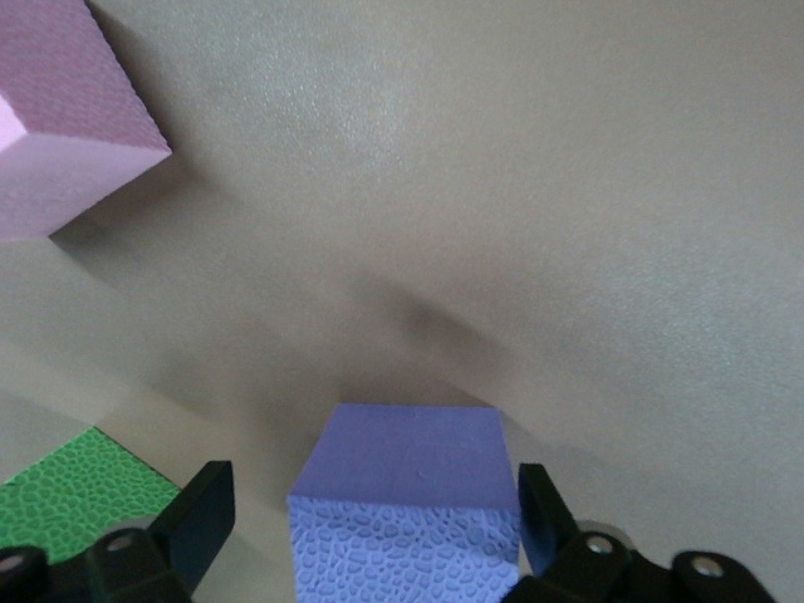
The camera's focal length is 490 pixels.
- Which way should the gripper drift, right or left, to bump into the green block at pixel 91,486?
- Left
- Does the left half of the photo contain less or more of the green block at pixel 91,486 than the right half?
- More
